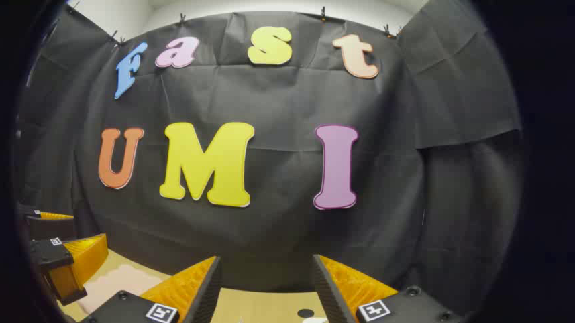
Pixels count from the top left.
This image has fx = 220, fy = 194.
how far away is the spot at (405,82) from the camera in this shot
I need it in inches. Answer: 38.3 in
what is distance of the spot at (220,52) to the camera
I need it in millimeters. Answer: 869 mm
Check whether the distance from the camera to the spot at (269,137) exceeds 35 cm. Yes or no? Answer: Yes
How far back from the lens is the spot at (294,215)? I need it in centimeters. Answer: 73.0 cm
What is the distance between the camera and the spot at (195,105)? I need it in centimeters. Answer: 81.8 cm
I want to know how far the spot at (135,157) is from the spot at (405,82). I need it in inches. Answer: 54.4 in
